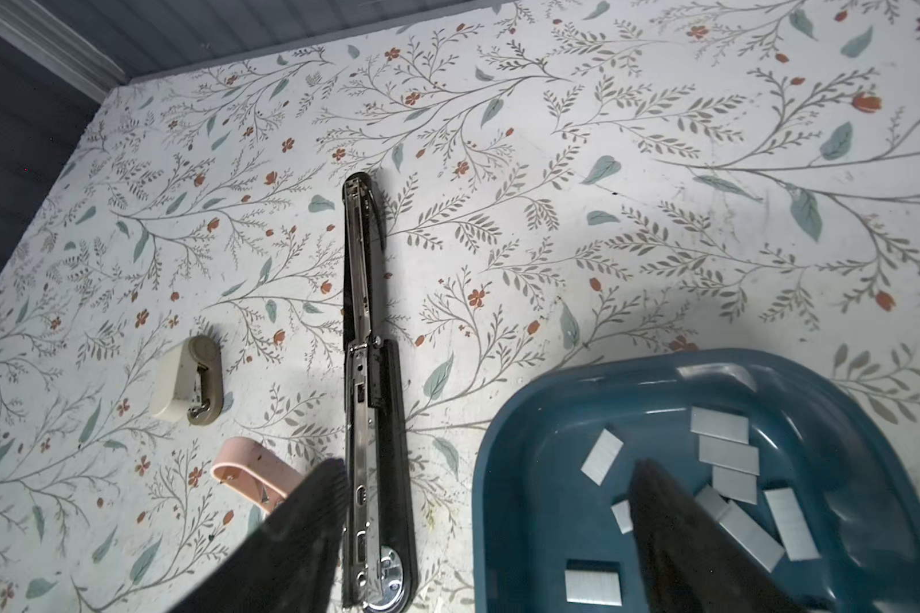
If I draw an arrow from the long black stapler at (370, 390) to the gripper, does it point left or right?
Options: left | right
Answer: right
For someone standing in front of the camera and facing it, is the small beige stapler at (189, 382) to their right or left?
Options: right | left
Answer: right
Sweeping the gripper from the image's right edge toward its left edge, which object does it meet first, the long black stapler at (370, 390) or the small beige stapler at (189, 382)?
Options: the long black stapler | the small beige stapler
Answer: the long black stapler
